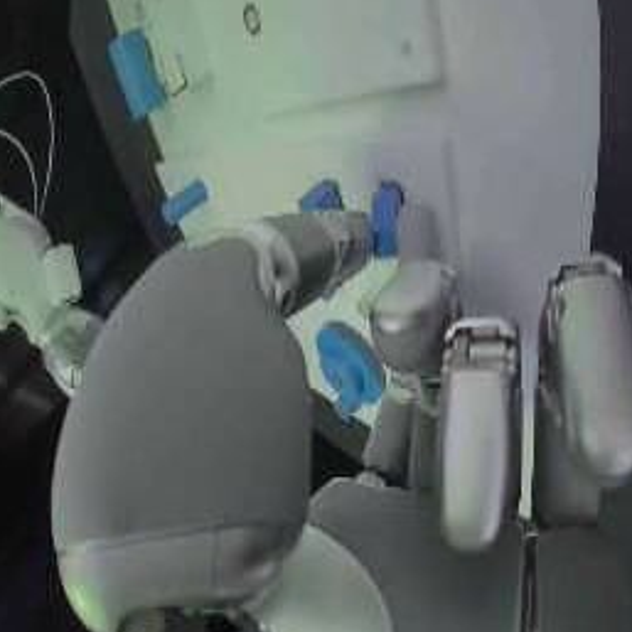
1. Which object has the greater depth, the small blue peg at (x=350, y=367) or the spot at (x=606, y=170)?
The small blue peg at (x=350, y=367)
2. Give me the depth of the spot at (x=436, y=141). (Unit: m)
0.107 metres
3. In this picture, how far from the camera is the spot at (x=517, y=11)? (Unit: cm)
6.8 centimetres
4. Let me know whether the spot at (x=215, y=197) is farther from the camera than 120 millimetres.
Yes
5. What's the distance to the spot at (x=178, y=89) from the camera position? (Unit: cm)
18.6 centimetres
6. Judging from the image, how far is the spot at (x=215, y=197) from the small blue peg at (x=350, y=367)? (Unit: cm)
15.3 centimetres
